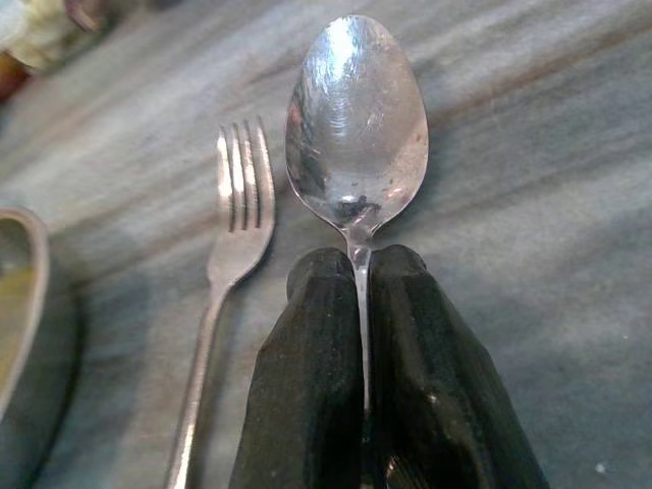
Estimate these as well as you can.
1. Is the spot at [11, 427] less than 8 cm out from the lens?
No.
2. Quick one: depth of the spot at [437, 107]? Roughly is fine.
The estimated depth of the spot at [437, 107] from the camera is 12 cm.
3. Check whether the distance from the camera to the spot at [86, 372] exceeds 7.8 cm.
Yes.
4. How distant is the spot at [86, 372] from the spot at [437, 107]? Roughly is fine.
As the crow flies, the spot at [437, 107] to the spot at [86, 372] is 13 cm.
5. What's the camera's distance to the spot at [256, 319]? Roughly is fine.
In camera coordinates, the spot at [256, 319] has a depth of 11 cm.
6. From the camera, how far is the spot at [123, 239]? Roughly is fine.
The camera is separated from the spot at [123, 239] by 16 cm.
